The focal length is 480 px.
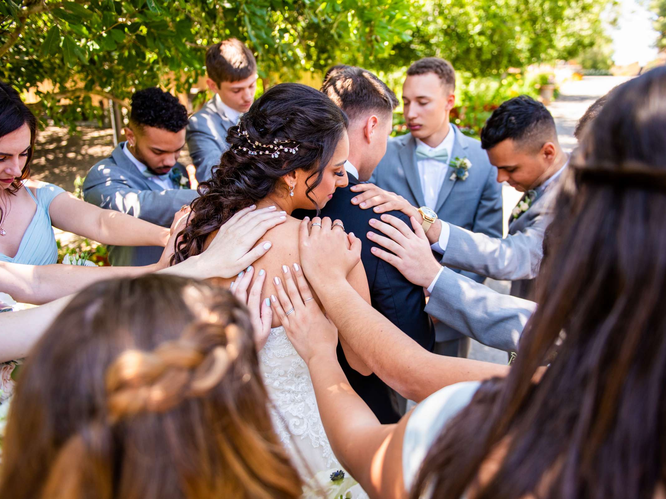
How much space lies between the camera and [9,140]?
2.37 metres

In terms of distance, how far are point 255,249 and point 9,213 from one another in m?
1.48

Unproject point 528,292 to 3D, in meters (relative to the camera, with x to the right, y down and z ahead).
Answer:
(1.45, 0.32, 3.50)

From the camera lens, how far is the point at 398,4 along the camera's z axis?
4.36 metres

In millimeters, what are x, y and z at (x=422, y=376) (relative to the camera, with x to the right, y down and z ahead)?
(326, 464, 1737)

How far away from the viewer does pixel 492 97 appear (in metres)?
12.9

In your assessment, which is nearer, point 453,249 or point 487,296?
point 487,296

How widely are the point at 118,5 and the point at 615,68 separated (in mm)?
68200

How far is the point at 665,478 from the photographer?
0.80 m

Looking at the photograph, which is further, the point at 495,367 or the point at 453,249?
the point at 453,249

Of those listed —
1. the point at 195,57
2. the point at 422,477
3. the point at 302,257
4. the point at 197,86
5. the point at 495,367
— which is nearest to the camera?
the point at 422,477

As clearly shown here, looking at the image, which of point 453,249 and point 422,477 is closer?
point 422,477

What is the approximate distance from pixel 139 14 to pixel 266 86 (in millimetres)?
5770

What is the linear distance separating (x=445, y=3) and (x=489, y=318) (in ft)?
33.7

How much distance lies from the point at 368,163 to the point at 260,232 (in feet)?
4.16

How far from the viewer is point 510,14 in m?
11.2

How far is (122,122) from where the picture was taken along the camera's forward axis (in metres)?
7.00

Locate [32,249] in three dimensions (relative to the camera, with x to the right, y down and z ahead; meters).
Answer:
(-1.64, 0.00, 2.68)

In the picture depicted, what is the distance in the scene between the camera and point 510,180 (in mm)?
3673

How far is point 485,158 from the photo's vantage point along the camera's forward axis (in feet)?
13.3

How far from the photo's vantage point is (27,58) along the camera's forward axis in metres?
4.74

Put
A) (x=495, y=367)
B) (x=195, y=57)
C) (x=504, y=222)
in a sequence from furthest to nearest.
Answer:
(x=504, y=222) > (x=195, y=57) > (x=495, y=367)

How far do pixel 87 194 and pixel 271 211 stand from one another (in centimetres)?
220
